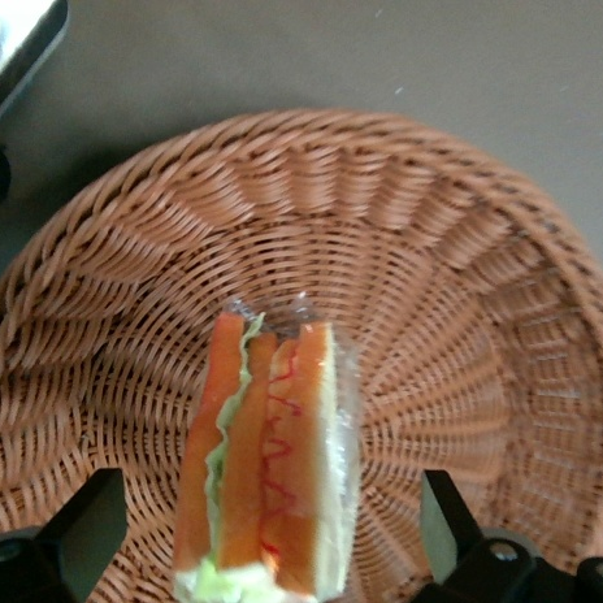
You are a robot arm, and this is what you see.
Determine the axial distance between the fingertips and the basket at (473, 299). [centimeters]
9.9 centimeters
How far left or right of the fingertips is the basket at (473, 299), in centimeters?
9.3 centimeters right
